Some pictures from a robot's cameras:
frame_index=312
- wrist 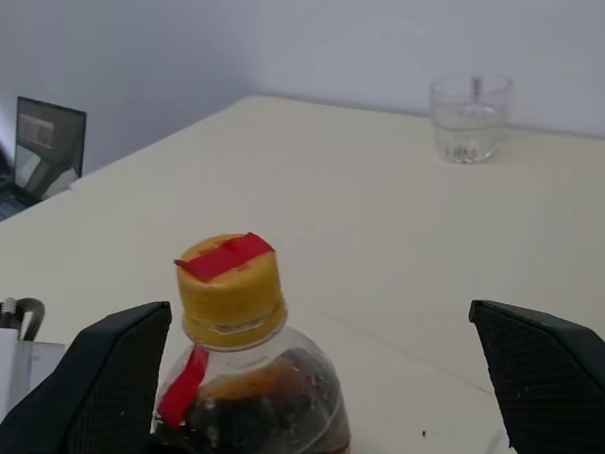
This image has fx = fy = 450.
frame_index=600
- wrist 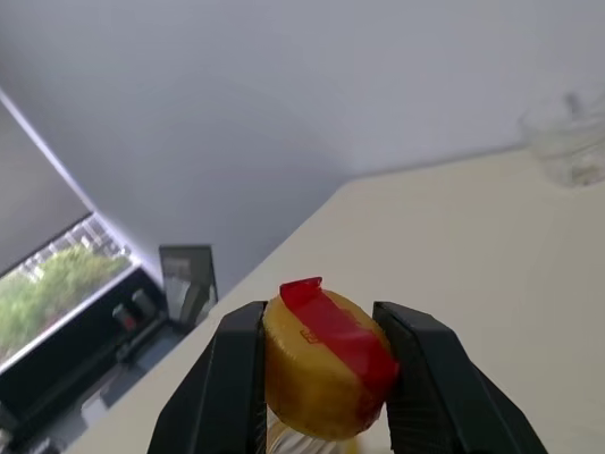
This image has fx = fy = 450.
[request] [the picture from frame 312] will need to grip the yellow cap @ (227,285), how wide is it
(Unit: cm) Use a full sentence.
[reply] From the image, the width of the yellow cap @ (227,285) is estimated at 2.7 centimetres.
